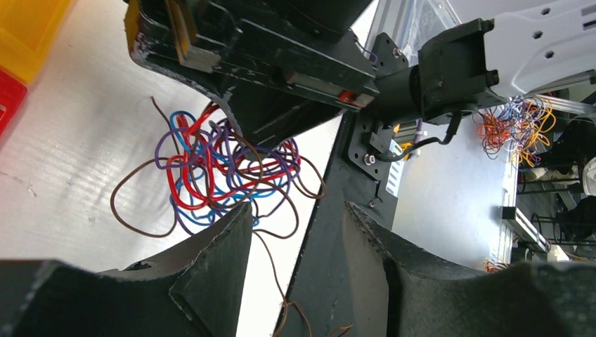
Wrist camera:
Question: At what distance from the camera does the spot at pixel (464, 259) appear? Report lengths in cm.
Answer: Approximately 53.5 cm

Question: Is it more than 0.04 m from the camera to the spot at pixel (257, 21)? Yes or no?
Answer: Yes

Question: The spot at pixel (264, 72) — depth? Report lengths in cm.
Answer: Approximately 11.6 cm

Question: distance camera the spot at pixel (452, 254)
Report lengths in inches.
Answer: Approximately 20.0 in

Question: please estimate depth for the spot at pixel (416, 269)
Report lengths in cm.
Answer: Approximately 6.9 cm

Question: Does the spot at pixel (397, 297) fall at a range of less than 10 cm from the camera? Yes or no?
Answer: Yes

